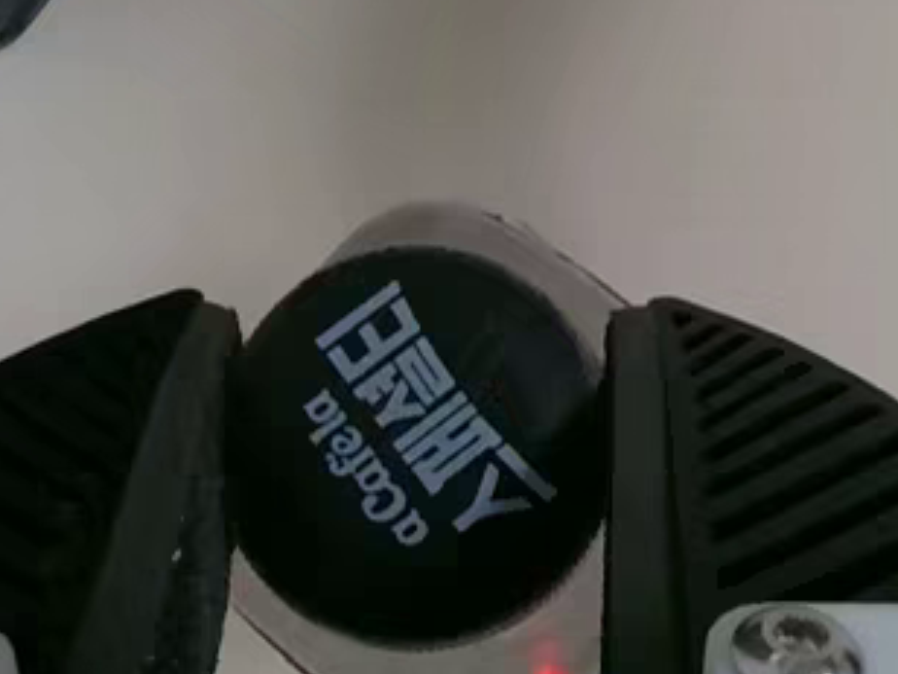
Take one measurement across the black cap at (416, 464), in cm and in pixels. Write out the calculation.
True span ≈ 3.9 cm
Edges: (416, 249), (416, 643)
Apparent span = 643 - 249 = 394 px
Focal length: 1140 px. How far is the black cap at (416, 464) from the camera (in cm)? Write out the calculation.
Depth = focal length * true span / apparent span = 1140 * 3.9 / 394 = 11.3 cm
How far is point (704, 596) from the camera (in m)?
0.081
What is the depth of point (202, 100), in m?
0.323
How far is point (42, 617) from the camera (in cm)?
7.8
